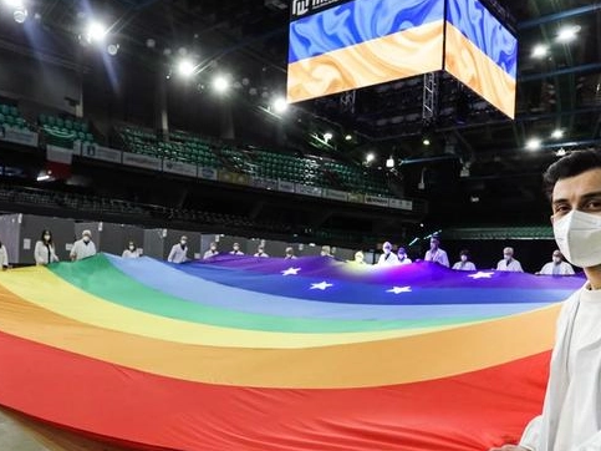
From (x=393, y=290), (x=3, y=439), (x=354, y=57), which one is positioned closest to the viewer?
(x=3, y=439)

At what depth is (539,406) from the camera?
6.17 feet

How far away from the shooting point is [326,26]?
22.1ft

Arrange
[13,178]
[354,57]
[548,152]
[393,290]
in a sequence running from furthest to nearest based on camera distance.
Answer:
[548,152] → [13,178] → [354,57] → [393,290]

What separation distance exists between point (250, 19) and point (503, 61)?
9537 mm

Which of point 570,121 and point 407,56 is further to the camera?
point 570,121

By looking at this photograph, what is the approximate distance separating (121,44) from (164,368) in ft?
58.3

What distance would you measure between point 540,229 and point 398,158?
26.4 feet

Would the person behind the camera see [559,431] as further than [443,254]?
No

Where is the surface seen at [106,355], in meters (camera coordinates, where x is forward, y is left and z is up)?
(3.08, 1.29, -0.86)

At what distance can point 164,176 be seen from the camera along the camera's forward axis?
59.7 feet

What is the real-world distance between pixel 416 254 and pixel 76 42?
63.9ft

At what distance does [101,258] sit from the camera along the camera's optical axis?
629 centimetres

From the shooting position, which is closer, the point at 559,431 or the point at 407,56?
the point at 559,431

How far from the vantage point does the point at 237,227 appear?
19.3 meters

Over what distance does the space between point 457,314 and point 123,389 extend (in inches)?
113

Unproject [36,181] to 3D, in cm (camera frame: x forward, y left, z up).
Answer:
(1771, 994, 164)

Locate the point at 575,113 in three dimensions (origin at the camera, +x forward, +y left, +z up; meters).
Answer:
(17.40, -9.15, 3.67)

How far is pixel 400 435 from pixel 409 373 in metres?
0.77

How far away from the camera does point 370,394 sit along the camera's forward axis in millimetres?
2166

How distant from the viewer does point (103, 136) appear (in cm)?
1899

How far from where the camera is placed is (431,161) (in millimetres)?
26600

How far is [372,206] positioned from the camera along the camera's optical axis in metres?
25.4
